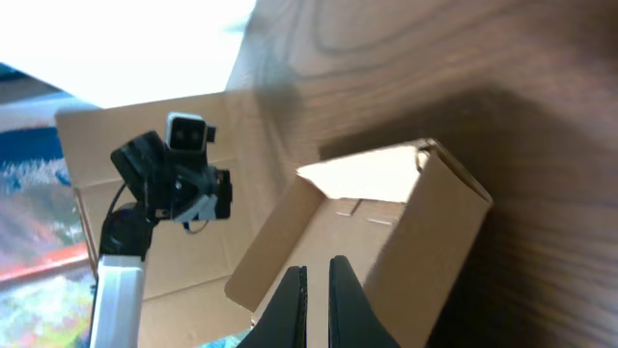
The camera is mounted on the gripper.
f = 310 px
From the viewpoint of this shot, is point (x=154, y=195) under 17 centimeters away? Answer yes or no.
No
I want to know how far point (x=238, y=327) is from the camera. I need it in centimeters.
105 centimeters
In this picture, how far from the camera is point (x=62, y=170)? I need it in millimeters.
920 millimeters
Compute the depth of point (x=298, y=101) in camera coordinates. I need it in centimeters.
33 centimeters
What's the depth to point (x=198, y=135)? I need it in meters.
0.38 meters
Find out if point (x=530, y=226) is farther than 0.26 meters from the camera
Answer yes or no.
No
